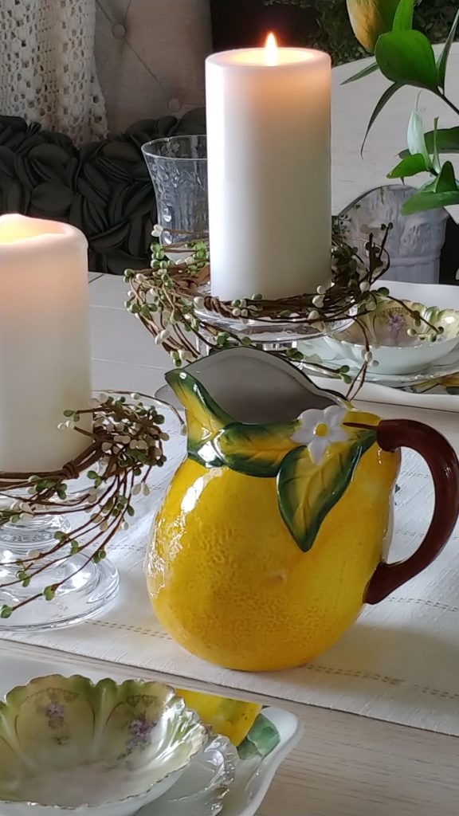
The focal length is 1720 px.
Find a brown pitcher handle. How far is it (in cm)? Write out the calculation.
Position in the image: (441, 504)
Edges: (385, 598), (430, 428)
Span in the image = √((430 - 385)² + (598 - 428)²) = 176 px
True span ≈ 9.5 cm
Distance from the camera = focal length · true span / span in the image = 1720 · 9.5 / 176 = 92.8 cm
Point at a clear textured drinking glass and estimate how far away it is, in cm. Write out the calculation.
Position in the image: (179, 185)
Edges: (174, 136), (185, 240)
Span in the image = √((185 - 174)² + (240 - 136)²) = 105 px
True span ≈ 8.8 cm
Distance from the camera = focal length · true span / span in the image = 1720 · 8.8 / 105 = 144.2 cm
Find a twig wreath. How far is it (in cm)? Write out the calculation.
Position in the image: (319, 309)
Edges: (127, 302), (441, 329)
Span in the image = √((441 - 127)² + (329 - 302)²) = 315 px
True span ≈ 19.1 cm
Distance from the camera = focal length · true span / span in the image = 1720 · 19.1 / 315 = 104.3 cm
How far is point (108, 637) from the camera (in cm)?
99.4
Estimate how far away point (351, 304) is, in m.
1.01
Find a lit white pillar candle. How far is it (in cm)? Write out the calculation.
Position in the image: (269, 172)
Edges: (267, 297), (269, 40)
Span in the image = √((269 - 267)² + (297 - 40)²) = 257 px
True span ≈ 14.8 cm
Distance from the camera = focal length · true span / span in the image = 1720 · 14.8 / 257 = 99.1 cm
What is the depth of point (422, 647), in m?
0.98
